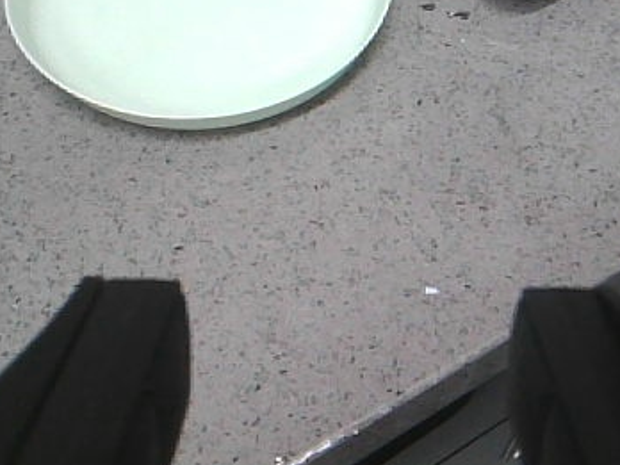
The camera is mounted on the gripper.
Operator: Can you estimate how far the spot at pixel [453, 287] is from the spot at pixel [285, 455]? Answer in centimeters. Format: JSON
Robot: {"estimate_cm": 8.9}
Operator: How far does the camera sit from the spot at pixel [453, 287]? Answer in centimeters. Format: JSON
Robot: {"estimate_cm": 34.4}
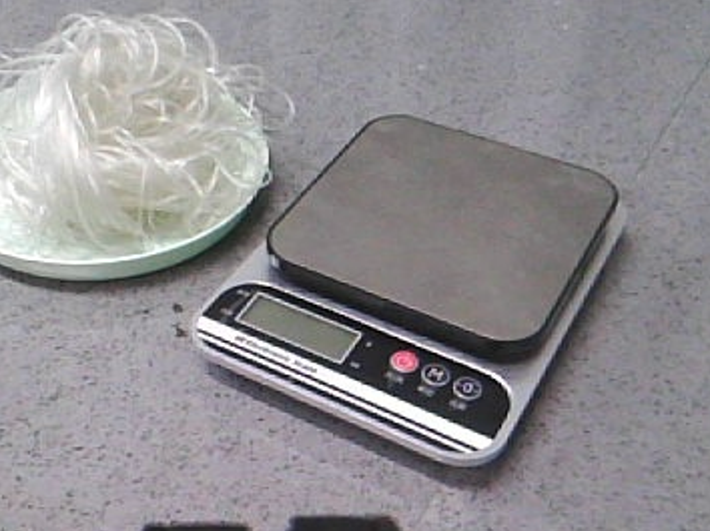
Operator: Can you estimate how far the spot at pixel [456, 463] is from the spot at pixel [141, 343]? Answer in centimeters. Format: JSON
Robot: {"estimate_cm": 15.8}
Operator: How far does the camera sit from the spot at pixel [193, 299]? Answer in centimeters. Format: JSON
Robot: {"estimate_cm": 48.0}
